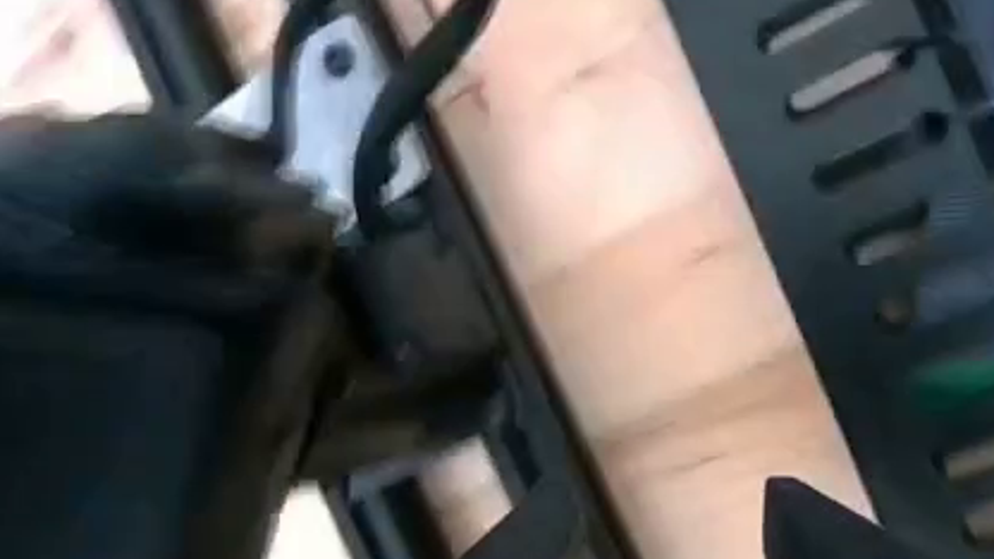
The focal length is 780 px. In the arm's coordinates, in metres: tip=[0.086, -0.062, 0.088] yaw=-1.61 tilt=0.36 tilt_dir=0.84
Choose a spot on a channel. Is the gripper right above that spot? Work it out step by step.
Channel: pixel (964, 297)
Going straight down, the gripper lands at: (758, 405)
Gap right in the image ≈ 0.046 m
Gap up in the image ≈ 0.029 m
Image right, in the arm's axes = (cos(yaw), sin(yaw)) = (cos(-1.61), sin(-1.61)) = (-0.039, -0.999)
Image up, in the arm's axes = (-sin(yaw), cos(yaw)) = (0.999, -0.039)
Move = gap right × image right + gap up × image up = 0.046 × (-0.039, -0.999) + 0.029 × (0.999, -0.039) = (0.027, -0.047) m
Target = tip + move = (0.086, -0.062) + (0.027, -0.047) = (0.113, -0.109) m
Distance to move = √(0.027² + (-0.047)²) = 0.054 m
Lined up (within 0.02 m)? 0.054 ≥ 0.02, so no
